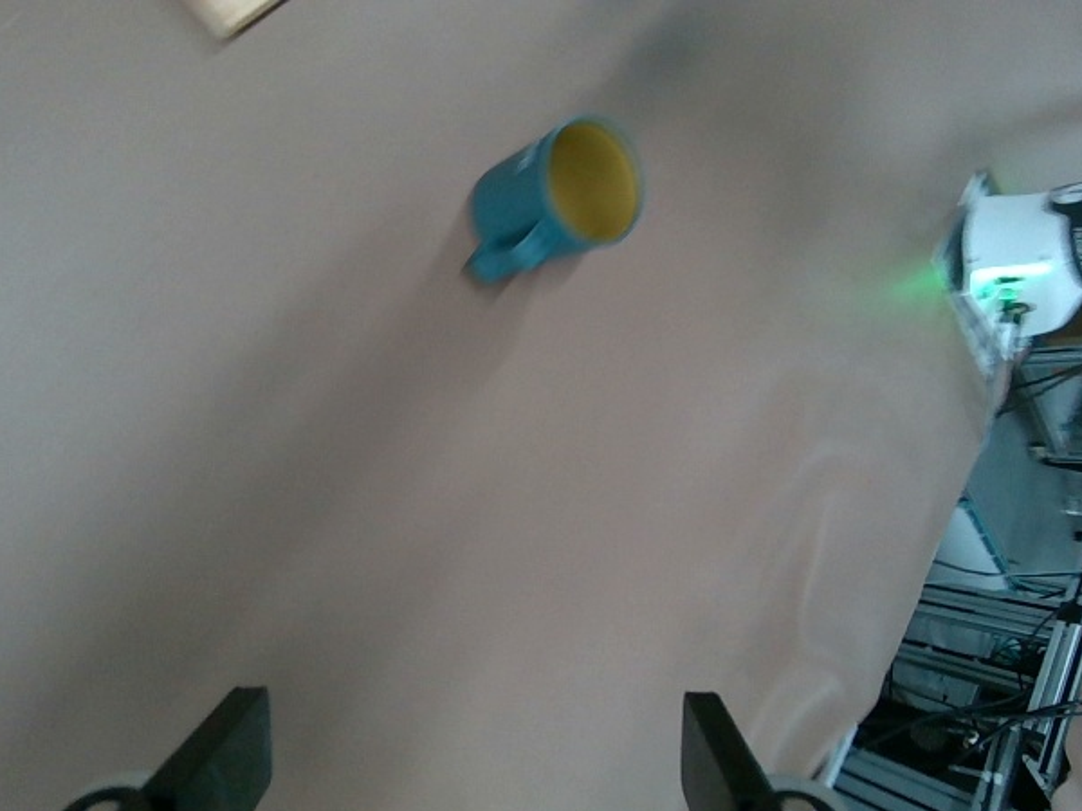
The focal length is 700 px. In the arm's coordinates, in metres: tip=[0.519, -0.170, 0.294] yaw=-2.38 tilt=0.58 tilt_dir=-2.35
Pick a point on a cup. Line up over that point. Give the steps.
Cup: at (583, 211)
Spot straight below the gripper: (232, 518)
Offset right in the image ≈ 0.227 m
Offset up in the image ≈ 0.195 m
Image right, in the arm's axes = (cos(yaw), sin(yaw)) = (cos(-2.38), sin(-2.38)) = (-0.724, -0.690)
Image up, in the arm's axes = (-sin(yaw), cos(yaw)) = (0.690, -0.724)
Move = offset right × image right + offset up × image up = 0.227 × (-0.724, -0.690) + 0.195 × (0.690, -0.724) = (-0.030, -0.298) m
Goal = tip + move = (0.519, -0.170) + (-0.030, -0.298) = (0.489, -0.468) m
Length of the move = √((-0.030)² + (-0.298)²) = 0.300 m
Lined up already (within 0.02 m)? 0.300 ≥ 0.02, so no
